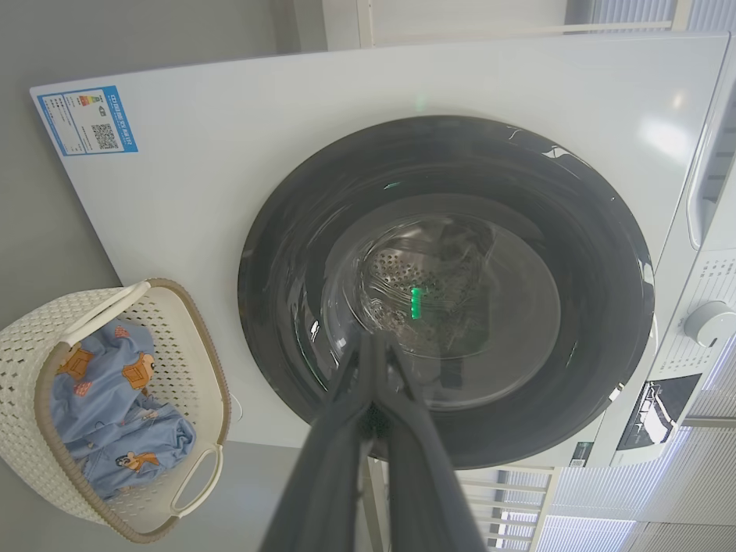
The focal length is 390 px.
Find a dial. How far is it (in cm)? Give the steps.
Position in the image: (710, 322)
Edges: (696, 341), (728, 305)
Apparent size = √((728 − 696)² + (341 − 305)²) = 48 px
Actual size ≈ 5.1 cm
Distance = focal length × actual size ÷ apparent size = 390 × 5.1 ÷ 48 = 41.4 cm
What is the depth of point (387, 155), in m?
0.352
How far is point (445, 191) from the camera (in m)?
0.383
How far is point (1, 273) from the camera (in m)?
0.379
